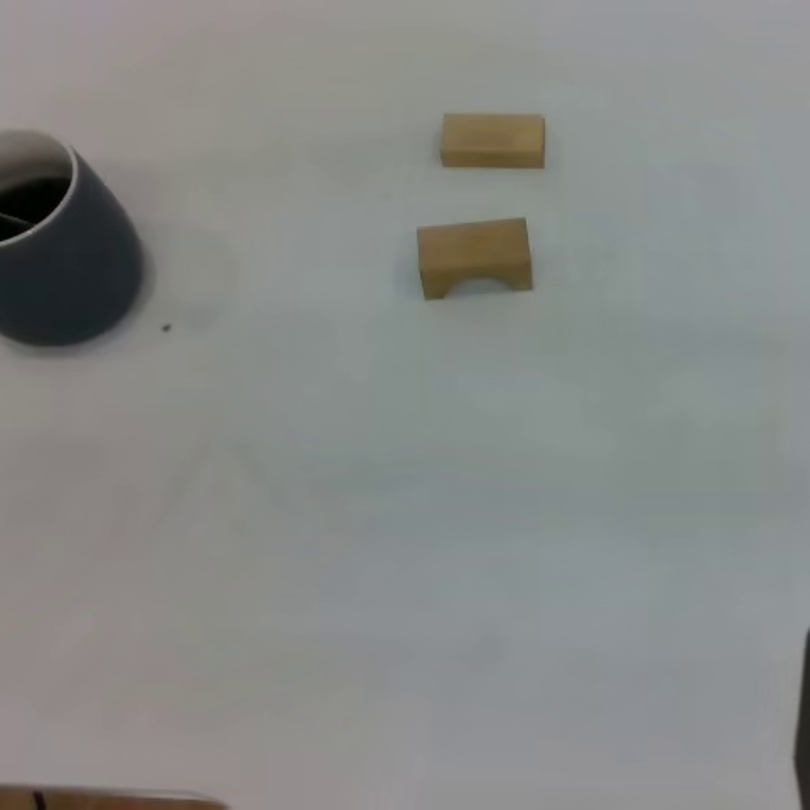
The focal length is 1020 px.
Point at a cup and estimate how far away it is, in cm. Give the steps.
Position in the image: (68, 253)
Edges: (72, 147), (72, 345)
Apparent size = 345 - 147 = 198 px
Actual size ≈ 10.8 cm
Distance from the camera = focal length * actual size / apparent size = 1020 * 10.8 / 198 = 55.6 cm
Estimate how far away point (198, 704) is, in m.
0.47
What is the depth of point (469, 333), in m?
0.56
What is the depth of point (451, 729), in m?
0.47
